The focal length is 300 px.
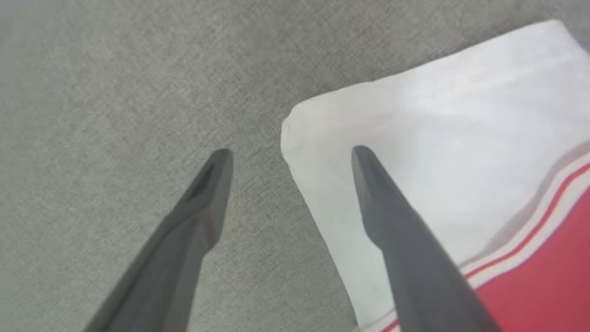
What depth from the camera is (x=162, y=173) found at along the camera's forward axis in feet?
0.522

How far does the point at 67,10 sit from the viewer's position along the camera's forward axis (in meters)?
0.152

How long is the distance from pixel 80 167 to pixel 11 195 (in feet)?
0.183

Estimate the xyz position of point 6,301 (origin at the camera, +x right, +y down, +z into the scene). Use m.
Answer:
(-0.188, 0.088, 0.202)

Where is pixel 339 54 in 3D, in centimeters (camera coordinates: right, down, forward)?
(2.0, -5.0, 13.1)

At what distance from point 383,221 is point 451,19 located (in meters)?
0.098

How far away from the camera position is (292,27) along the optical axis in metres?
0.131

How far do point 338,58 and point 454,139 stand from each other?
63 millimetres

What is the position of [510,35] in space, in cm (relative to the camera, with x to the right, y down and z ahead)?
(9.0, -5.4, 11.5)

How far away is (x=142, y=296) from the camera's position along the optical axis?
0.217 feet

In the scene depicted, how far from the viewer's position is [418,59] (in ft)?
0.414

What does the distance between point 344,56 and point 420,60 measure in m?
0.033

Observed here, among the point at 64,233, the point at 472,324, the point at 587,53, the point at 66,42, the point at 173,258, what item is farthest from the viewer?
the point at 64,233

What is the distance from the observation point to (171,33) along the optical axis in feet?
0.466

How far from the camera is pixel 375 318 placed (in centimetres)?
16.2

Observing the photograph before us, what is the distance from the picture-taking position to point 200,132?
0.493 ft

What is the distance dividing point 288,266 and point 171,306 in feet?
0.318

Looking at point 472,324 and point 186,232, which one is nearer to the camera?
point 472,324

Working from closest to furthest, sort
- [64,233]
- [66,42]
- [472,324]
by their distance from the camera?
[472,324]
[66,42]
[64,233]

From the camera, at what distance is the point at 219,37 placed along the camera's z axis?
0.453 ft

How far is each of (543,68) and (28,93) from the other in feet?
0.845

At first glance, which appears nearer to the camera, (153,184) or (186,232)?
(186,232)

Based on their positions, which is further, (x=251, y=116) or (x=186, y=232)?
(x=251, y=116)
